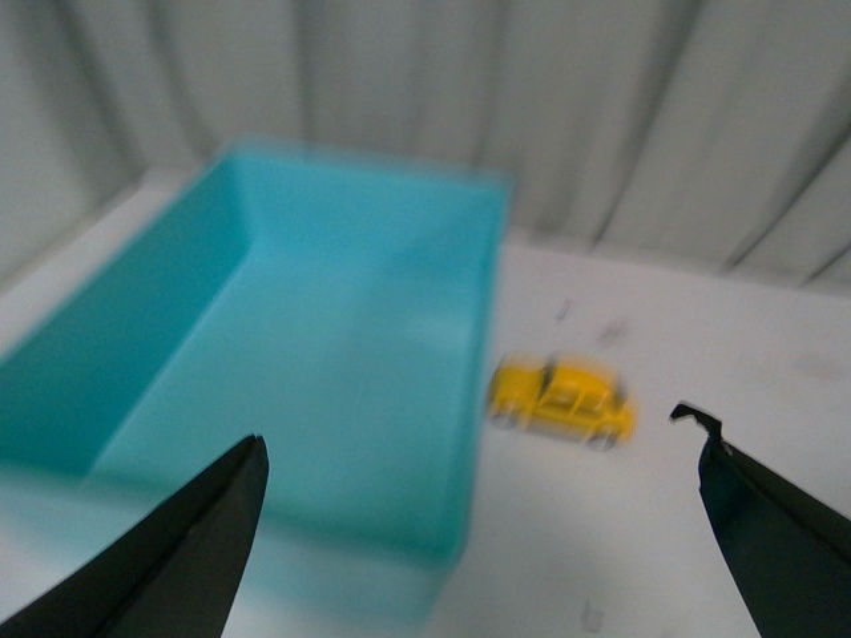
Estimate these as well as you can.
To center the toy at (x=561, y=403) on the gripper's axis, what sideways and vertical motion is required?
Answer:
Right by 8.5 cm, then down by 15.7 cm.
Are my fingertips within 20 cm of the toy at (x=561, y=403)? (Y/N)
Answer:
N.
